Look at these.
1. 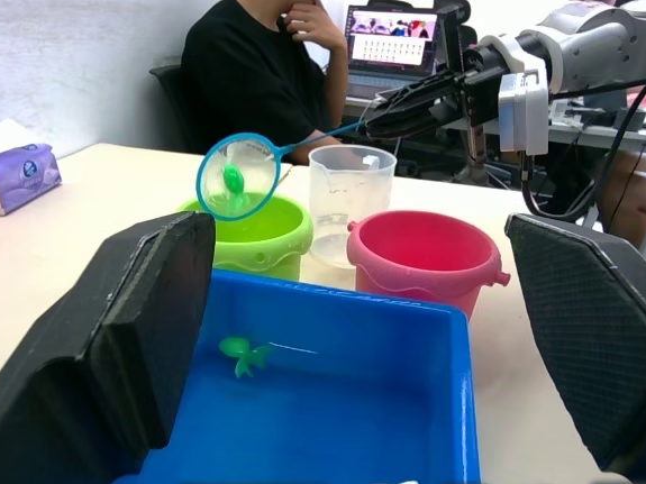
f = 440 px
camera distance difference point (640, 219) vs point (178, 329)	1130 millimeters
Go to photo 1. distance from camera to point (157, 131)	978 millimeters
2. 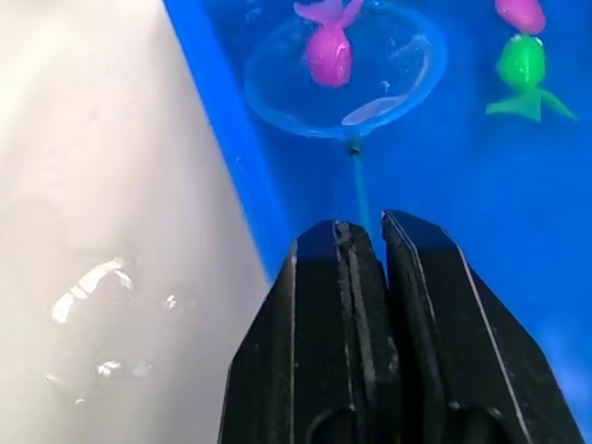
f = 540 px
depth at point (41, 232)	208 millimeters
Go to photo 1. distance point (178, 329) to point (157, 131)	1001 millimeters
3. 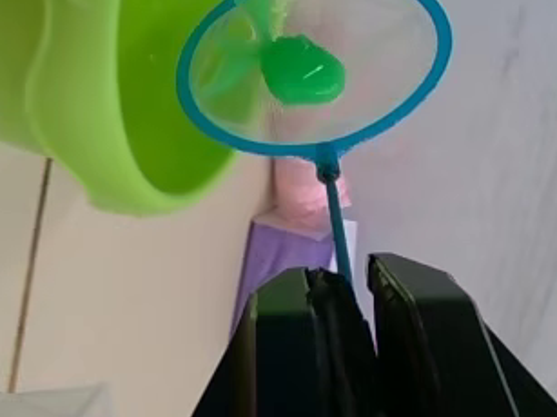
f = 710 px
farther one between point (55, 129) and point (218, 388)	point (55, 129)
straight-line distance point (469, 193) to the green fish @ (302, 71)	500 millimeters
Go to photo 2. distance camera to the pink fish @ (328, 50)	189 millimeters
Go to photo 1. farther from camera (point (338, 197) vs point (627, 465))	point (338, 197)
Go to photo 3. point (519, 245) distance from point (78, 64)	552 millimeters
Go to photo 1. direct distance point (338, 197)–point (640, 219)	1175 millimeters
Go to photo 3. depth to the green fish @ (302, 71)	180 millimeters
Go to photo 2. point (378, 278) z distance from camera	73 millimeters
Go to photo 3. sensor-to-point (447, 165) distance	652 millimeters
